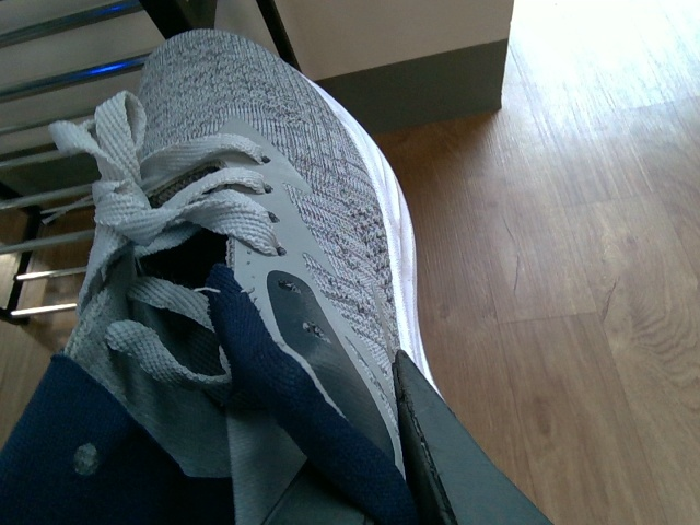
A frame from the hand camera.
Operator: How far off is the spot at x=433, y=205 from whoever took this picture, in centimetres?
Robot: 61.9 cm
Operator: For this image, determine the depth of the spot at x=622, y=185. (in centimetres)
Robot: 58.1 cm
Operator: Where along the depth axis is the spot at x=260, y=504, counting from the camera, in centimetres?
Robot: 7.3 cm
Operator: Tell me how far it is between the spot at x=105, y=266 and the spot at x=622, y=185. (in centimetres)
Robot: 65.1 cm
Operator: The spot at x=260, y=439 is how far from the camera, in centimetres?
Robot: 7.5 cm
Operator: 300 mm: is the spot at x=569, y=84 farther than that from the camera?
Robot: yes
